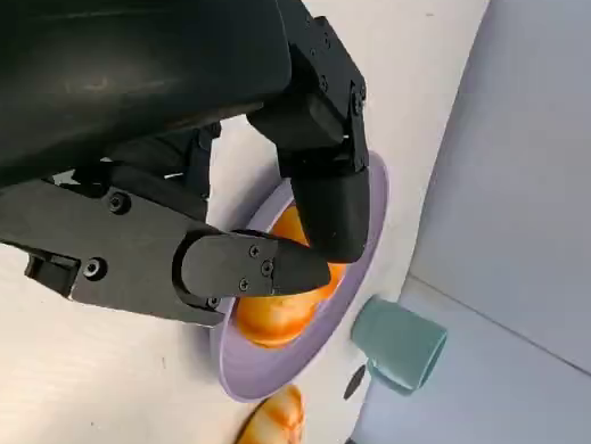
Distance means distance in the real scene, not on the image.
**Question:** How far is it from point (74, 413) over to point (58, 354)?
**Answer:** approx. 4 centimeters

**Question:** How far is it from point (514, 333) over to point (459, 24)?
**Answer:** approx. 39 centimeters

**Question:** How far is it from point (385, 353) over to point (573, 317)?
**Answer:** approx. 22 centimeters

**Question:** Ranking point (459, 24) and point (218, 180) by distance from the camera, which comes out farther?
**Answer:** point (459, 24)

